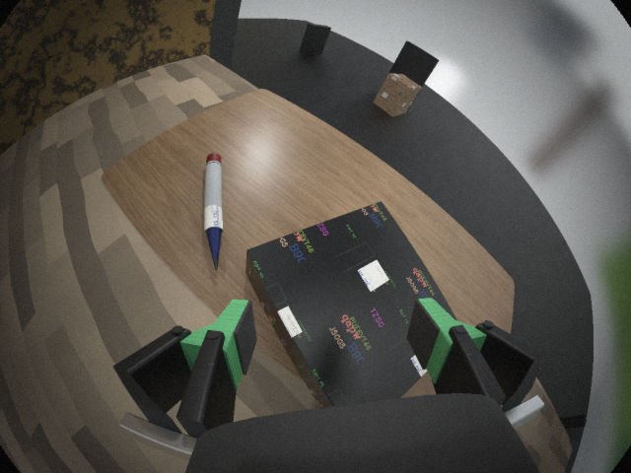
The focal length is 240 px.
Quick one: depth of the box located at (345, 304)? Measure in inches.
6.3 inches
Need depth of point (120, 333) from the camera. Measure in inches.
5.4 inches
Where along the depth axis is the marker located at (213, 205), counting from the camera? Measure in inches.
8.0 inches
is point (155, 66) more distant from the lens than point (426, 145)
no
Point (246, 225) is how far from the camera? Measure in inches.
8.8 inches
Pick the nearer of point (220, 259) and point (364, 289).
point (364, 289)
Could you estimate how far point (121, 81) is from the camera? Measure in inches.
11.2 inches
